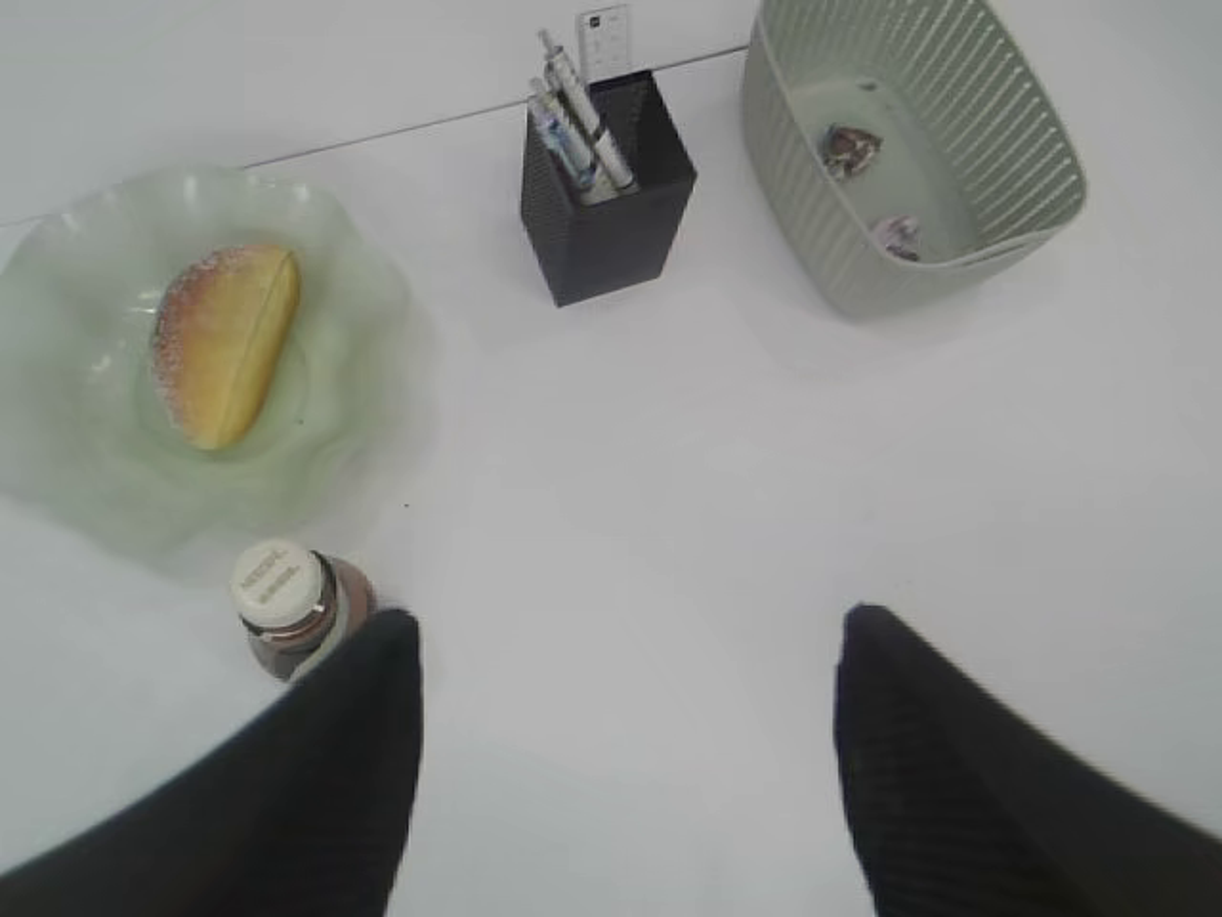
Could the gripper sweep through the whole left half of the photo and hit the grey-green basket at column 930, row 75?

no

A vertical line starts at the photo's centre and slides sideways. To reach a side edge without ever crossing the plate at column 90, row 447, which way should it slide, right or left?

right

